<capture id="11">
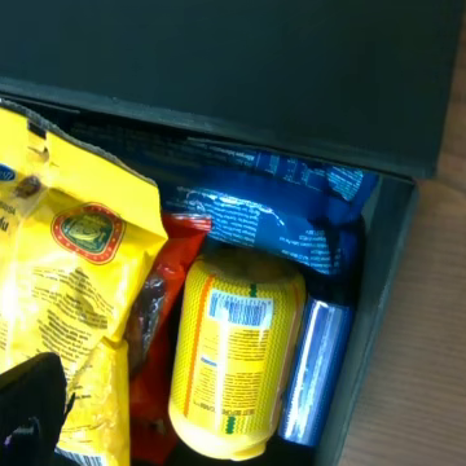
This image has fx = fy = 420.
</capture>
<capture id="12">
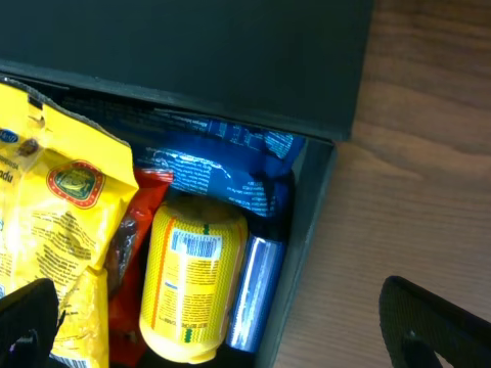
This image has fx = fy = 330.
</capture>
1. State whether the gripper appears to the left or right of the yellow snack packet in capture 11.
right
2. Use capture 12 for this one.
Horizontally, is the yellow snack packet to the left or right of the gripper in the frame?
left
